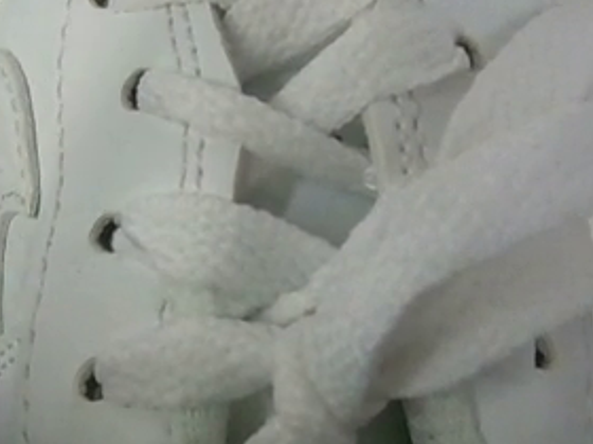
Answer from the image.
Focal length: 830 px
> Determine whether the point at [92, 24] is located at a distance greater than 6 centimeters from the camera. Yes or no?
yes
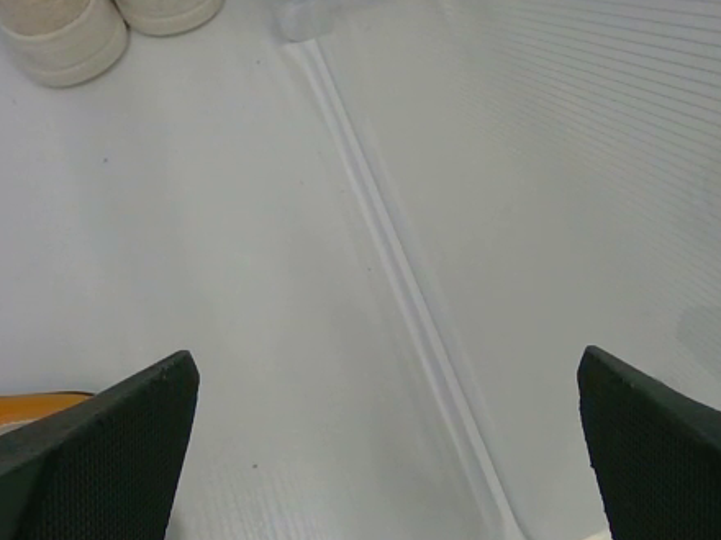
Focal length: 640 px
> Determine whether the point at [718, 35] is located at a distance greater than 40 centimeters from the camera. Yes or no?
yes
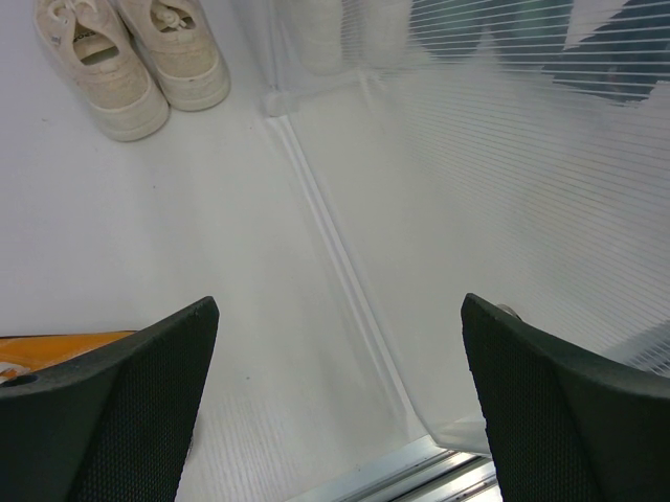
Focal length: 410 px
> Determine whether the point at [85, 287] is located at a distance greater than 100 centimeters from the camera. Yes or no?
no
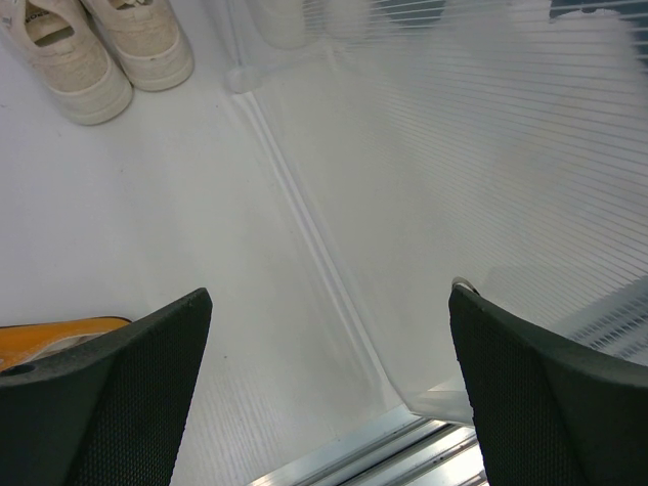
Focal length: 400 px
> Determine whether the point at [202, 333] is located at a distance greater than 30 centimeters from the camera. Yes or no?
no
